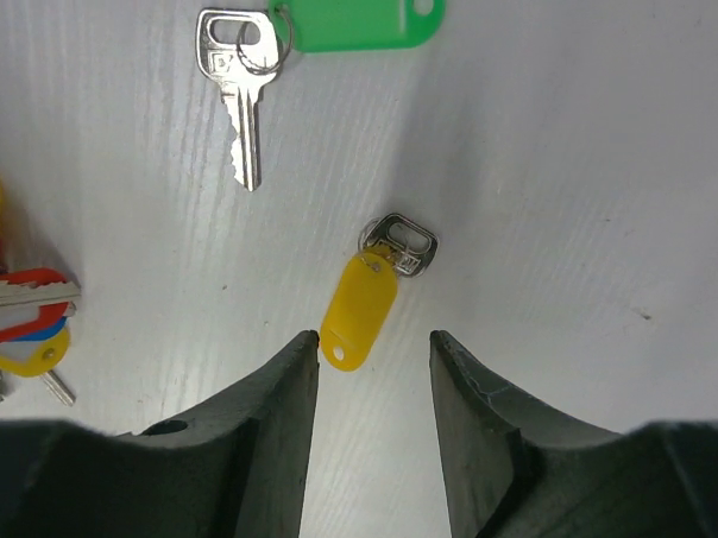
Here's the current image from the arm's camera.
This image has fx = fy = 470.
L/R of the green-tagged key seen at column 326, row 24 w.r.t. gripper - left
the bare key seen at column 241, row 71 forward offset from fingertips along the approach axis - 0.05 m
measured fingertip distance to the yellow-tagged key seen at column 365, row 293 - 0.02 m
fingertip approach offset of the green-tagged key seen at column 326, row 24 - 0.06 m
the bare key seen at column 241, row 71 offset left or right of the jaws - left by 0.04 m
